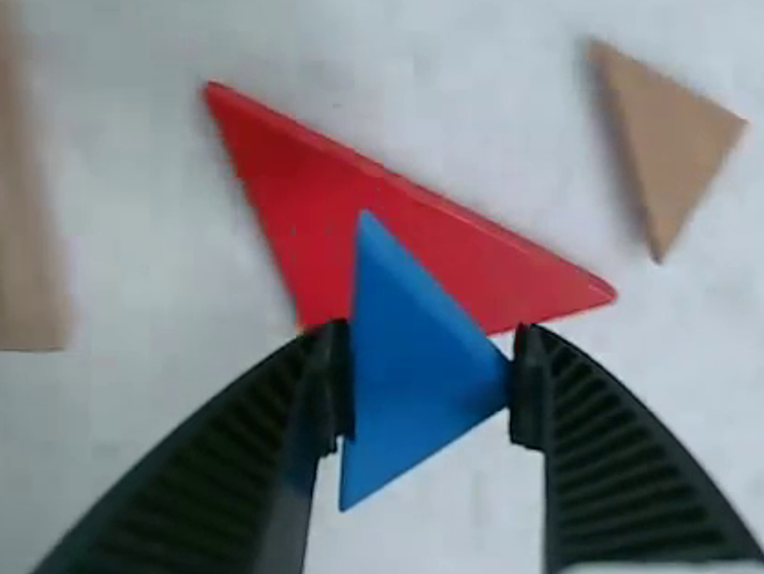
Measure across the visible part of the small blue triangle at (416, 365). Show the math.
Actual span ≈ 2.4 cm
Edges: (351, 361), (508, 371)
Apparent span = sqrt((508 - 351)^2 + (371 - 361)^2) = 157 px
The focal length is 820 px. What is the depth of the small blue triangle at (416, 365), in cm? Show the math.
Distance from the camera = focal length * actual span / apparent span = 820 * 2.4 / 157 = 12.5 cm
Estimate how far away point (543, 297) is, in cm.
17.1
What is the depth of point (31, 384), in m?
0.20
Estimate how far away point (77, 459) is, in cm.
20.2
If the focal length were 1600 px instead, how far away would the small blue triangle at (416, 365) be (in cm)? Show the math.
Distance from the camera = focal length * actual span / apparent span = 1600 * 2.4 / 157 = 24.5 cm
